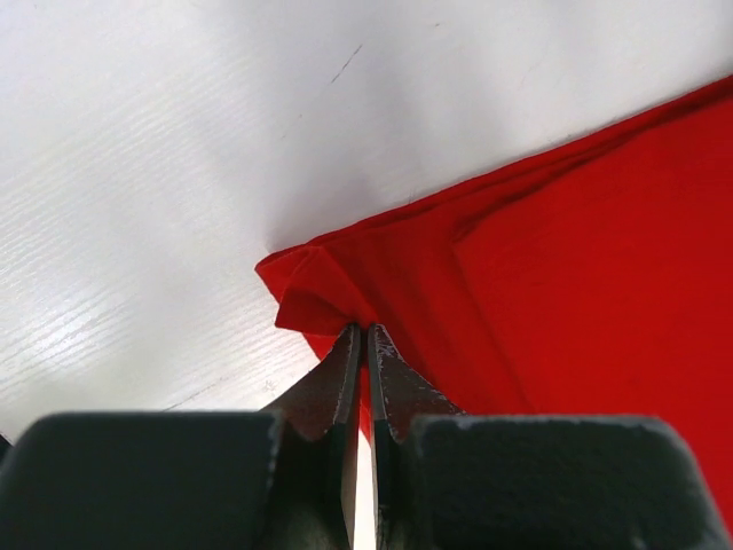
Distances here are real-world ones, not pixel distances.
Going straight from the point at 84,359 to the point at 472,375 covers 7.0 in.
The z-distance from the camera to the point at 636,61 is 6.7 in.
From where the picture was taken, the red t-shirt at 332,300 is about 6.6 in away.
The estimated depth of the point at 566,453 from the camera is 1.3 in.
Seen from the camera, the point at 559,30 lies at a depth of 6.5 in.
The point at 84,359 has a depth from the camera of 7.8 in.
The red t-shirt at 332,300 and the point at 636,61 are 5.8 in apart.
